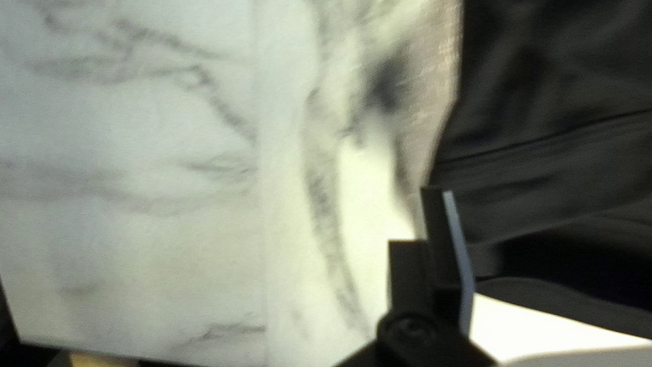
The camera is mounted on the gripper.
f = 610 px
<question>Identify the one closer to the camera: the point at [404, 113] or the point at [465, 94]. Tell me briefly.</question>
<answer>The point at [465, 94], it seems.</answer>
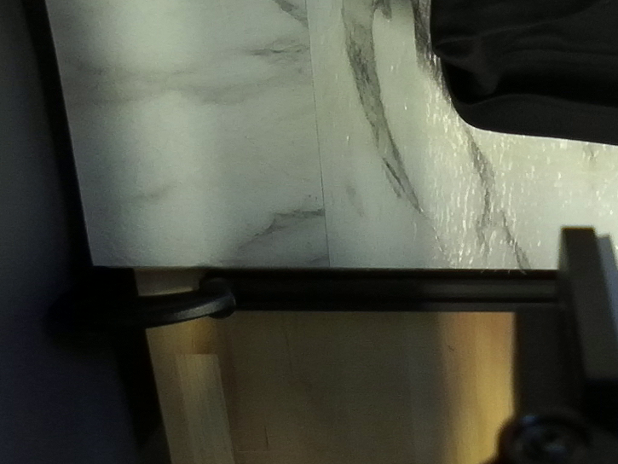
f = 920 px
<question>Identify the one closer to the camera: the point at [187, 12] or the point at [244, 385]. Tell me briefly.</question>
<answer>The point at [187, 12], it seems.</answer>
